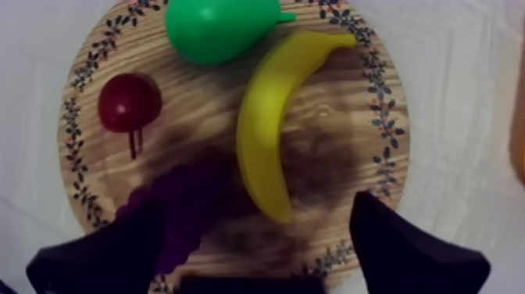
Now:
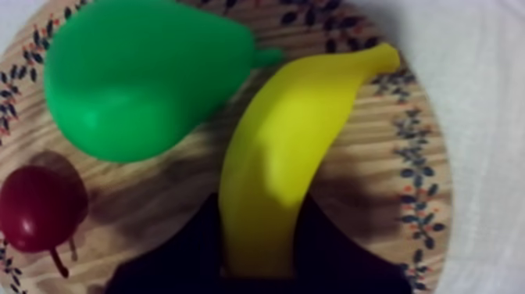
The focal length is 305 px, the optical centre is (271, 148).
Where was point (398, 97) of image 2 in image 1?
[364, 43]
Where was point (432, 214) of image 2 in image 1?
[393, 121]
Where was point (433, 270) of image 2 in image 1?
[400, 167]
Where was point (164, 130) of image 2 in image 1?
[232, 41]
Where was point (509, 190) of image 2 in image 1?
[461, 121]
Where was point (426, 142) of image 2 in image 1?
[384, 71]
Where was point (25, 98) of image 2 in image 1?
[125, 36]
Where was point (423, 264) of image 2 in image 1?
[392, 160]
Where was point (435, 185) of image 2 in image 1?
[393, 100]
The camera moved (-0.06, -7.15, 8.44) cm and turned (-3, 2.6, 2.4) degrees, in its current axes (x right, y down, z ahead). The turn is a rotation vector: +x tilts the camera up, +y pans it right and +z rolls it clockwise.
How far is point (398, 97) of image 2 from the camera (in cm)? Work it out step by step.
Same point in image 1: (364, 43)
Lens distortion: too large to triangulate
Estimated depth ≈ 13.1 cm
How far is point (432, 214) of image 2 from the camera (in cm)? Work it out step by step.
Same point in image 1: (393, 121)
Lens distortion: too large to triangulate
Estimated depth ≈ 14.1 cm
